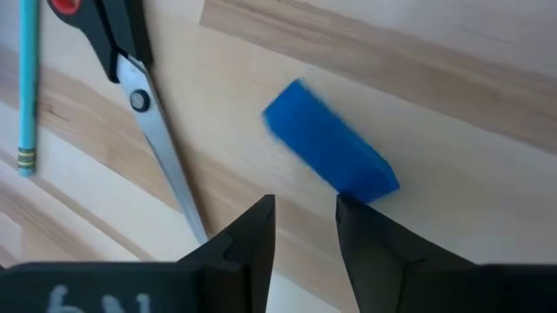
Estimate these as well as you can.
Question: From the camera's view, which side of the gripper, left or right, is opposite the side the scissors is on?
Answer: Right

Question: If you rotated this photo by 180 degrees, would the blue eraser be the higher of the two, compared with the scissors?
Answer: Yes

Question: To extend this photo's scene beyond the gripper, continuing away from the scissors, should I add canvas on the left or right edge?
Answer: Right

